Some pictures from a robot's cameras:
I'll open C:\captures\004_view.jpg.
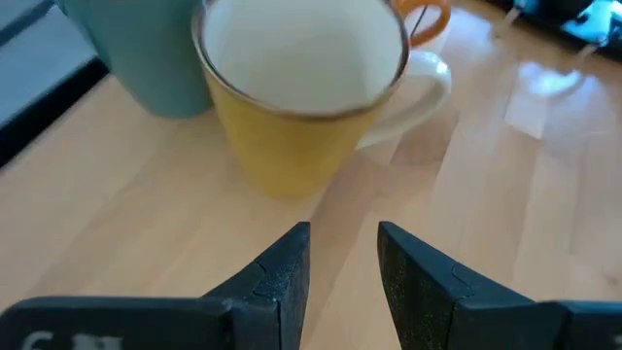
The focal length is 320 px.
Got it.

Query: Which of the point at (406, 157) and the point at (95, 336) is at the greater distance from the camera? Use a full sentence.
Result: Comparing the point at (95, 336) and the point at (406, 157), the more distant object is the point at (406, 157).
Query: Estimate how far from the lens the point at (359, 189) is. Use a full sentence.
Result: The camera's distance to the point at (359, 189) comes out to 28.9 centimeters.
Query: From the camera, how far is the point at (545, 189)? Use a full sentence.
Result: From the viewpoint of this photo, the point at (545, 189) is 32.0 centimeters away.
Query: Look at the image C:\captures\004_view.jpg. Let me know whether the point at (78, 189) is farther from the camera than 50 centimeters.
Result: no
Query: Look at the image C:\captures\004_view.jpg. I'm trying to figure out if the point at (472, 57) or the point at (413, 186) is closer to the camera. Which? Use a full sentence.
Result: Between the point at (413, 186) and the point at (472, 57), the nearer to the camera turns out to be the point at (413, 186).
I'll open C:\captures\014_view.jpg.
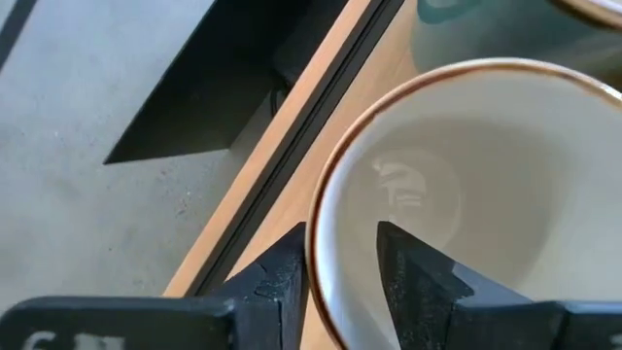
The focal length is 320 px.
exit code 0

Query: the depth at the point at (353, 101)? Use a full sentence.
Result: From the lens, the point at (353, 101) is about 19.1 centimeters away.
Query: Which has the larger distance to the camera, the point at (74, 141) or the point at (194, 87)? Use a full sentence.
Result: In this photo, of the point at (74, 141) and the point at (194, 87), the more distant one is the point at (74, 141).
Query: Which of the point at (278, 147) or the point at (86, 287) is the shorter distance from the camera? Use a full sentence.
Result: Out of the point at (278, 147) and the point at (86, 287), closest to the camera is the point at (278, 147).
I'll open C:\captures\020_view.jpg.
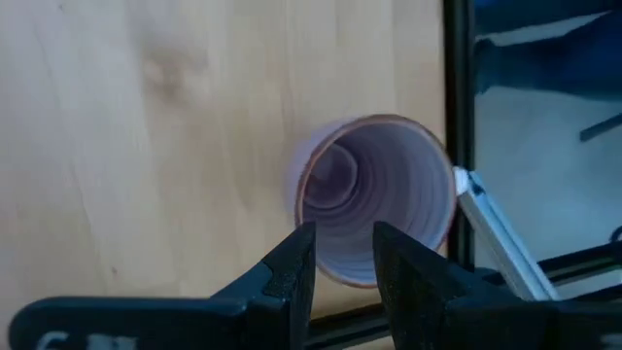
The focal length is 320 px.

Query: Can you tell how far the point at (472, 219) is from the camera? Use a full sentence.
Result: The camera is separated from the point at (472, 219) by 28.1 centimeters.
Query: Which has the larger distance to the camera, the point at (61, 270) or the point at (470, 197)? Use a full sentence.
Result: Between the point at (470, 197) and the point at (61, 270), the one that lies farther from the camera is the point at (470, 197).
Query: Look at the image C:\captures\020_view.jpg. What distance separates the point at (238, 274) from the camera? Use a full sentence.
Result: The point at (238, 274) lies at roughly 24.8 centimeters from the camera.
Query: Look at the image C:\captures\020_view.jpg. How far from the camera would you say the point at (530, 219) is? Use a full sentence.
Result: The camera's distance to the point at (530, 219) comes out to 33.5 centimeters.
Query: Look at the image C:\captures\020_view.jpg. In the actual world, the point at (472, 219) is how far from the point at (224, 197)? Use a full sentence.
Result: The point at (472, 219) and the point at (224, 197) sit about 21.6 centimeters from each other.
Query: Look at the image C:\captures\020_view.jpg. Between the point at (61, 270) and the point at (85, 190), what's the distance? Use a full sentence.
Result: The estimated distance from the point at (85, 190) to the point at (61, 270) is 5.8 centimeters.
